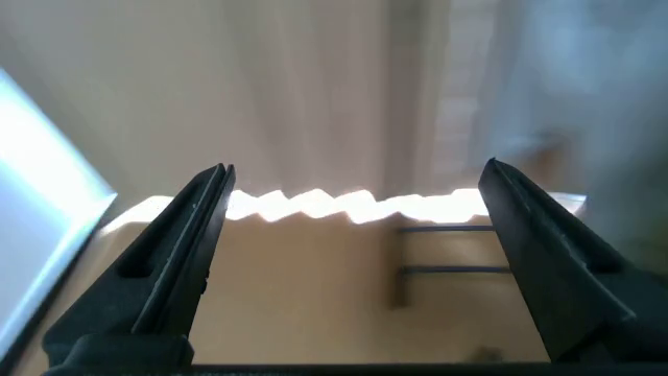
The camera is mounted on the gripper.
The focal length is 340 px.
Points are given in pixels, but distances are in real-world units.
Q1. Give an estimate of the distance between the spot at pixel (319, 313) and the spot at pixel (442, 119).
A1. 669 millimetres

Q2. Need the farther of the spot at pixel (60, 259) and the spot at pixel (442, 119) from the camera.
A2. the spot at pixel (60, 259)

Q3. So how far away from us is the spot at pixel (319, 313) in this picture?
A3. 1027 millimetres

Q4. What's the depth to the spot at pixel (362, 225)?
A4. 1212 millimetres

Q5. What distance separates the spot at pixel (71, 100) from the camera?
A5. 1020 millimetres

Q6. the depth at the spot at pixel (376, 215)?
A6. 1231 millimetres

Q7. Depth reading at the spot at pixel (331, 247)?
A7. 1174 millimetres

